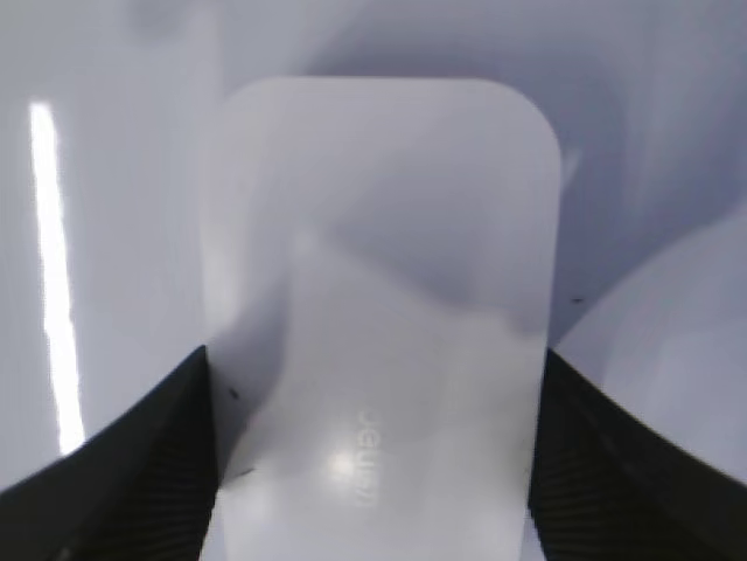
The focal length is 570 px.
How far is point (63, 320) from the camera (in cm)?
13.0
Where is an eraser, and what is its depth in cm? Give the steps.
Pixel: (381, 327)
Endpoints: (208, 319), (547, 319)
Size in pixels = 547 - 208 = 339 px
Actual size ~ 5.9 cm
Distance = focal length * actual size / size in pixels = 570 * 5.9 / 339 = 9.9 cm
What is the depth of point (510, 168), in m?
0.091
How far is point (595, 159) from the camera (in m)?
0.111
